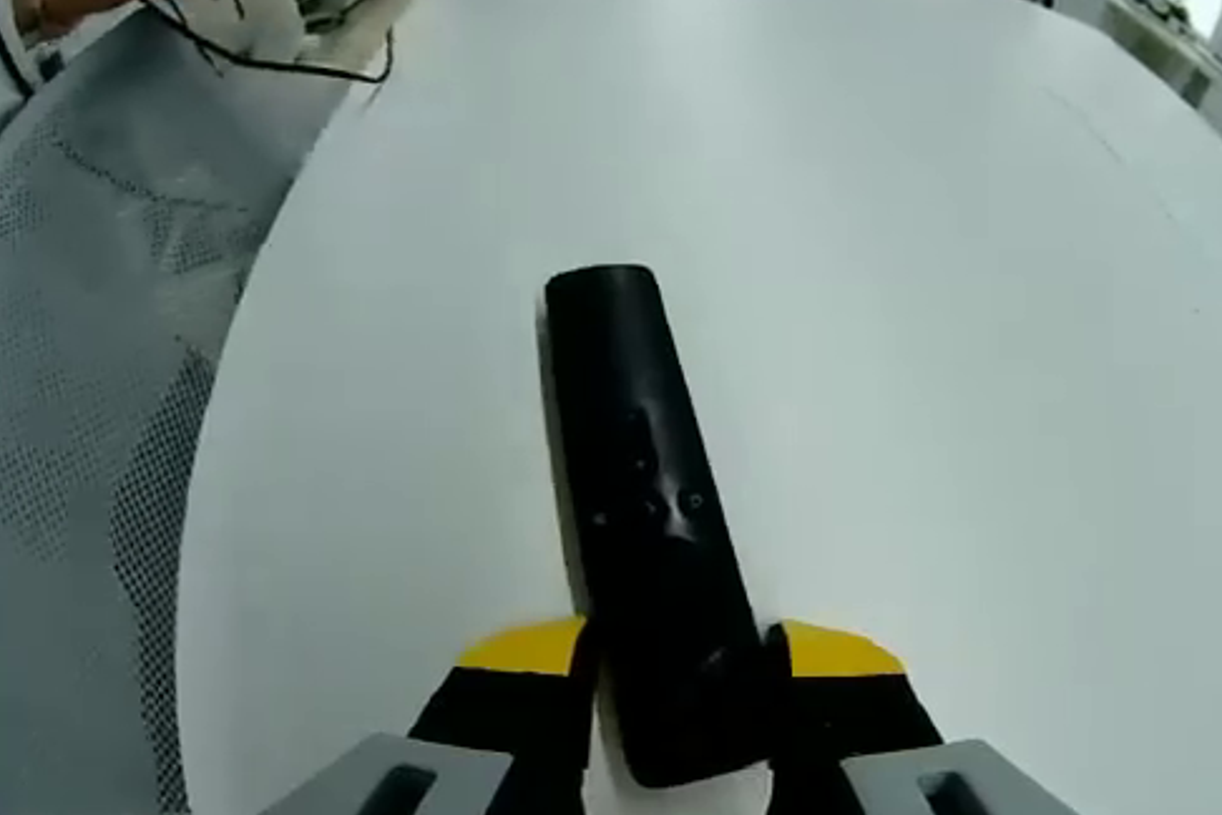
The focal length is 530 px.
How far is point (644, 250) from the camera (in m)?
0.21
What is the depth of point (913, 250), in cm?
21.2
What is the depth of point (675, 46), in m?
0.32
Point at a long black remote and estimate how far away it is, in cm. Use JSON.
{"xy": [667, 602], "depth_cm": 11.1}
